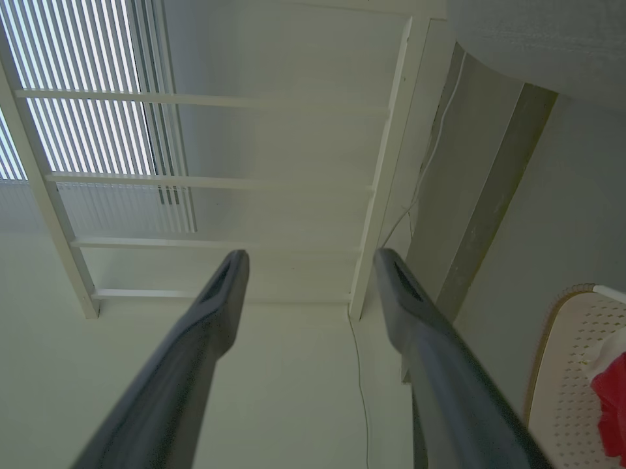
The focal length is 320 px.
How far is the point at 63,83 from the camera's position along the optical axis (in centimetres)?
68.0

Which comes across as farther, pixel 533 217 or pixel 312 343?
pixel 312 343

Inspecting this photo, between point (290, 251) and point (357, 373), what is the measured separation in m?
0.471

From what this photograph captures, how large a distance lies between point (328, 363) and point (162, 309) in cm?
57.3

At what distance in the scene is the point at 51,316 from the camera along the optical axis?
998 millimetres

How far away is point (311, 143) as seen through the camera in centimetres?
90.7

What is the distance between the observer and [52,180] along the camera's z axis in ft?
2.560

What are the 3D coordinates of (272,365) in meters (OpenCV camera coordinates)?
(-0.129, 0.415, 1.005)

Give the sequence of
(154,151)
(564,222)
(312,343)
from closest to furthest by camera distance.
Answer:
1. (564,222)
2. (154,151)
3. (312,343)

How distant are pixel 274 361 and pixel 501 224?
0.747m

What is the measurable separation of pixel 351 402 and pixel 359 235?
53.9cm

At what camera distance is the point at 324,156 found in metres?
0.933

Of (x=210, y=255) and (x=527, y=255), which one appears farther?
(x=210, y=255)

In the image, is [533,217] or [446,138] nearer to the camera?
[533,217]

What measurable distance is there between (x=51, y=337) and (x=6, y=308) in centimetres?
19.5

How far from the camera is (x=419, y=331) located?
0.244ft

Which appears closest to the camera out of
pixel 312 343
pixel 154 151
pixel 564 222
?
pixel 564 222

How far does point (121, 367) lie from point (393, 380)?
0.873m

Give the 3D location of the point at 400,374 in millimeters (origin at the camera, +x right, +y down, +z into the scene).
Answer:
(284, 456, 1045)

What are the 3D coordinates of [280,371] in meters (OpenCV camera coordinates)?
(-0.104, 0.435, 1.004)

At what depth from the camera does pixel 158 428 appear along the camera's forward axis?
5.4cm

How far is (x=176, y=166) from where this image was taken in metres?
0.841

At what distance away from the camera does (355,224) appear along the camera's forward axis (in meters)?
1.078
